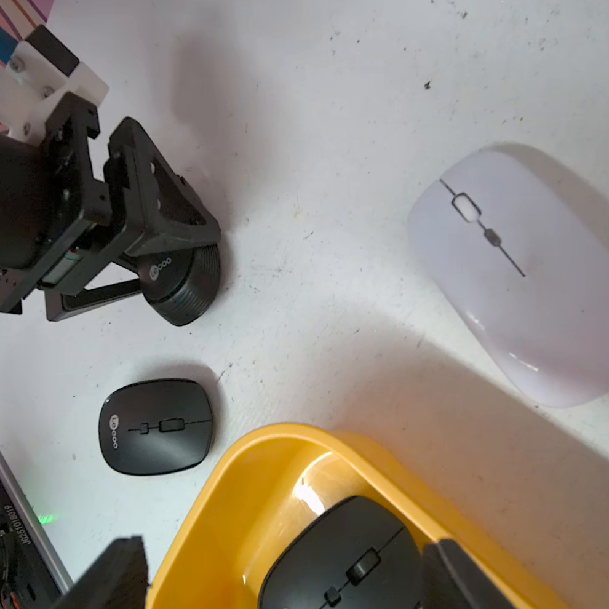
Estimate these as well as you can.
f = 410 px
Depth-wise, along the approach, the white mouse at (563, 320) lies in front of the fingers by 100 mm.
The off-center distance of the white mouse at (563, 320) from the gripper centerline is 115 mm to the right.
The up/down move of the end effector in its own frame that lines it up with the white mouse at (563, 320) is 11 mm up.
